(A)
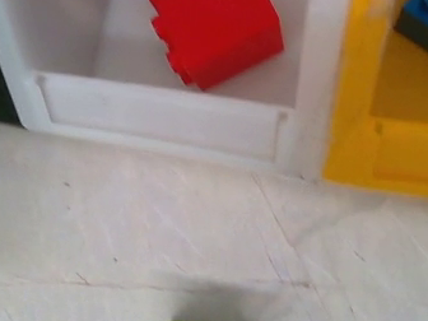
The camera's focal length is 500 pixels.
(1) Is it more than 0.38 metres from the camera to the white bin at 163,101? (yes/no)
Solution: no
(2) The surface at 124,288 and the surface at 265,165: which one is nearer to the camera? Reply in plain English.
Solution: It's the surface at 265,165.
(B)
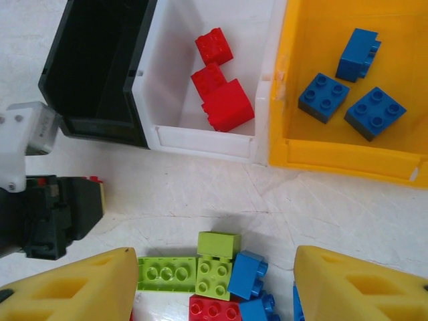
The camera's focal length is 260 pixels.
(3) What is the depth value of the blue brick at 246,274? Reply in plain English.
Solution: It's 0.210 metres away.
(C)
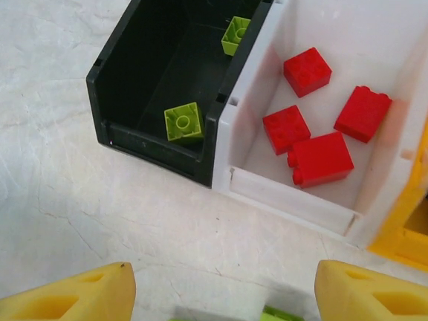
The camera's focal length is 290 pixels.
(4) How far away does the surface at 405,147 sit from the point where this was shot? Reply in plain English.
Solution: Somewhere near 0.168 metres.
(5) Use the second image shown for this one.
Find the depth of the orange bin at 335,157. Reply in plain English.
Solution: Its depth is about 0.200 metres.
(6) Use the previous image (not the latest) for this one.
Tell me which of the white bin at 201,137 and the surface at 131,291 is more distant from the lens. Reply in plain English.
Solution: The white bin at 201,137 is more distant.
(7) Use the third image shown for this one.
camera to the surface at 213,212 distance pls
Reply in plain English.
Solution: Close to 0.262 metres.
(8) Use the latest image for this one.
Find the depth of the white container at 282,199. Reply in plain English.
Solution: 0.213 metres or so.
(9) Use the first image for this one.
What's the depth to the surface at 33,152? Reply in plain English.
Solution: About 0.236 metres from the camera.
